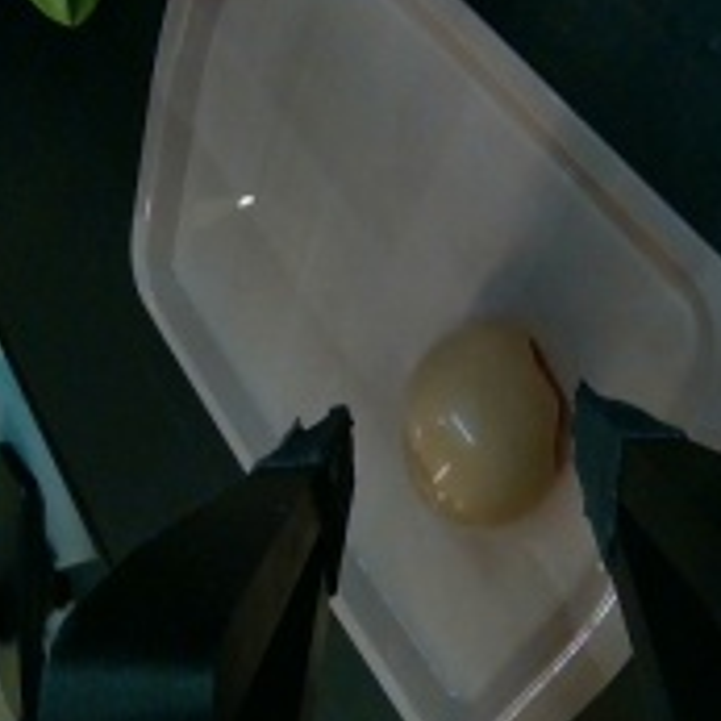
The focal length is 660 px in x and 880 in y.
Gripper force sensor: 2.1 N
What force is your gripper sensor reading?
2.1 N
Estimate how far from the lens the point at x=506, y=222 is. Reply in plain English.
From the lens, the point at x=506, y=222 is about 16.8cm away.
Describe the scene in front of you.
My two dark gripper fingers reach in from the bottom of the view, over a pale tray with raised edges. A glossy, cream-coloured rounded object sits in the tray between the fingertips. The lighting is dim and the surface around the tray is dark.
Is it the case that the plate near x=318, y=160 lies farther from the camera than the point at x=452, y=168? (Y/N)
Y
Does the point at x=427, y=202 fall at a range of less than 41cm from the camera? (Y/N)
Y
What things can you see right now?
I can see a pale tray, a shiny rounded cream-coloured object, my two dark gripper fingers and a bit of something green at the top edge.
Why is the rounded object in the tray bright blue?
It isn't blue; it's a cream or yellowish colour with a dark reddish mark along one side.
Could you estimate how far the point at x=489, y=143 is from the camera? Reply in plain English.
From where the picture was taken, the point at x=489, y=143 is about 16.7cm away.
